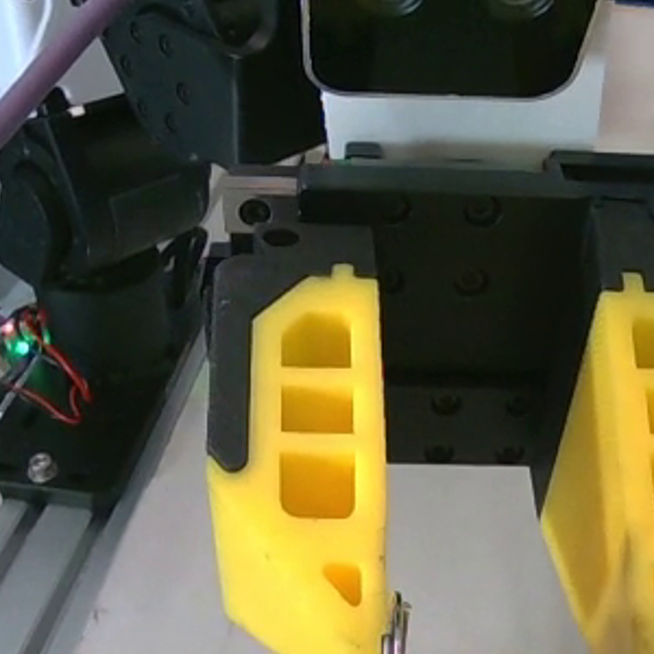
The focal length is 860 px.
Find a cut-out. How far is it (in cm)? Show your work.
Pixel: (315, 485)
Opposite edges: (280, 485), (354, 485)
Apparent size = 354 - 280 = 74 px
Real size ≈ 1.1 cm
Distance from the camera = focal length · real size / apparent size = 860 · 1.1 / 74 = 12.8 cm
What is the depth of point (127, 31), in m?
0.26
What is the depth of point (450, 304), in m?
0.16
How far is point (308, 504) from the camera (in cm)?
12.6
